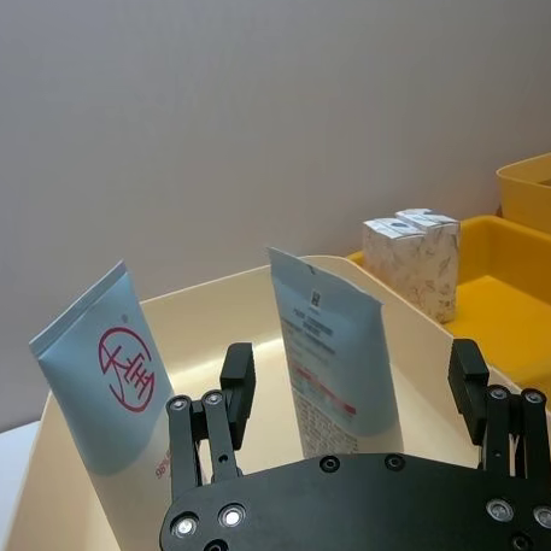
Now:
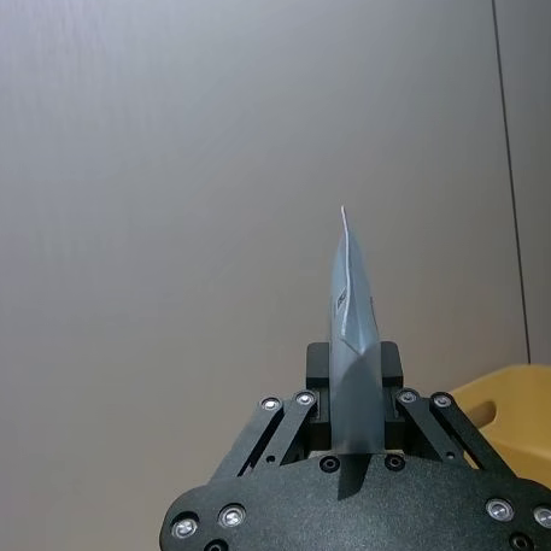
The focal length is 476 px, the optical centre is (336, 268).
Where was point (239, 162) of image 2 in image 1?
out of view
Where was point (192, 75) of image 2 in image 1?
out of view
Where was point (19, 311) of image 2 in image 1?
[94, 35]
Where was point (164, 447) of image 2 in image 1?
[237, 177]
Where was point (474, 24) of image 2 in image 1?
out of view
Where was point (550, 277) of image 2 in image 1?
out of view
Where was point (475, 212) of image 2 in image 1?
out of view
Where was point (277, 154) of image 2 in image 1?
out of view
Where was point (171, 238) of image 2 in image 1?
out of view
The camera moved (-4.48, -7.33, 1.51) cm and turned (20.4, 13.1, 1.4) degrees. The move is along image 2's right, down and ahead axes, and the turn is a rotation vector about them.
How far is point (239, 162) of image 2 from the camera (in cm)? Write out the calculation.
Same point in image 1: out of view, so can't triangulate
Depth ≈ 41.3 cm
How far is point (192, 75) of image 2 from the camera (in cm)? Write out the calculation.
Same point in image 1: out of view, so can't triangulate
Depth ≈ 39.0 cm
